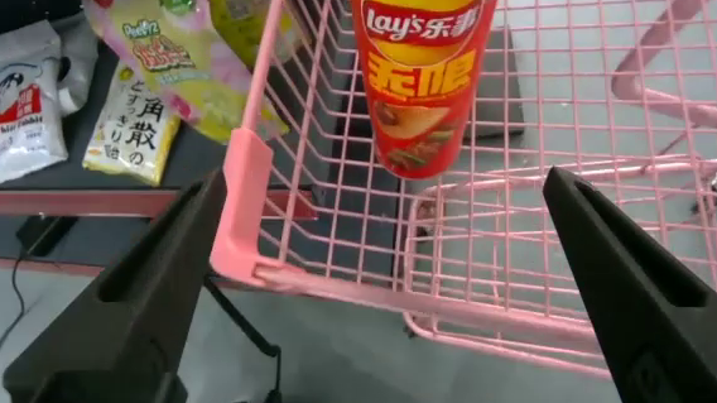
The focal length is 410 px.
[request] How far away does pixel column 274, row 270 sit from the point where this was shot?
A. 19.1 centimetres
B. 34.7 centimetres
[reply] A. 19.1 centimetres
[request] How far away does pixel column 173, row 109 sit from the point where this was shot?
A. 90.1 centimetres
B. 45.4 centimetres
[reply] B. 45.4 centimetres
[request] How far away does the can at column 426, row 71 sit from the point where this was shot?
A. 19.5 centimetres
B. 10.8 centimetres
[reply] A. 19.5 centimetres
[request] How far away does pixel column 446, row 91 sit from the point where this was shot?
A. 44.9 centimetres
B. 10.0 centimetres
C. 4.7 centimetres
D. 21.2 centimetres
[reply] D. 21.2 centimetres
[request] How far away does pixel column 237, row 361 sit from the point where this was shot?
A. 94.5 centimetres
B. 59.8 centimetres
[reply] A. 94.5 centimetres
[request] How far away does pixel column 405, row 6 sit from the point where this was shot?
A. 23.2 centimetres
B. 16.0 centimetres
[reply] B. 16.0 centimetres
